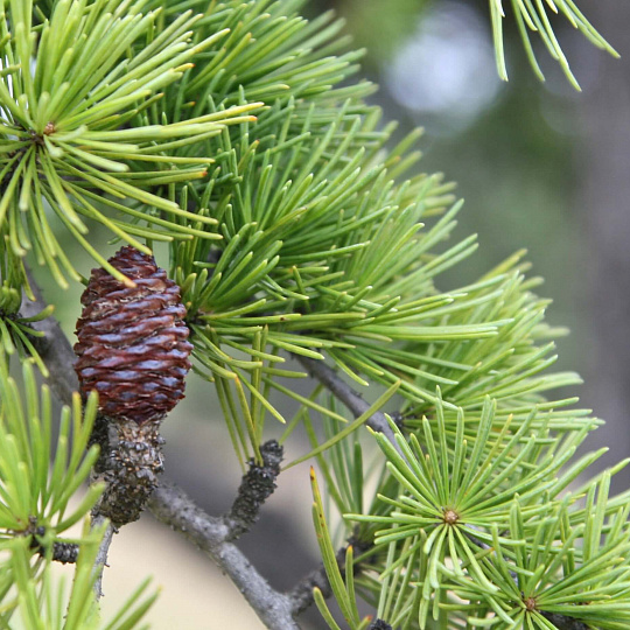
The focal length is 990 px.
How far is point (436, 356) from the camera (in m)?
0.224
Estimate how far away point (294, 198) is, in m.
0.188
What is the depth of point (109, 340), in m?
0.168
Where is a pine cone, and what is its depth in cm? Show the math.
Location: (131, 375)
Edges: (125, 523), (133, 247)
Apparent size = sqrt((133 - 125)^2 + (523 - 247)^2) = 276 px
Physical size: about 4.7 cm
Depth = focal length * physical size / apparent size = 990 * 4.7 / 276 = 16.9 cm
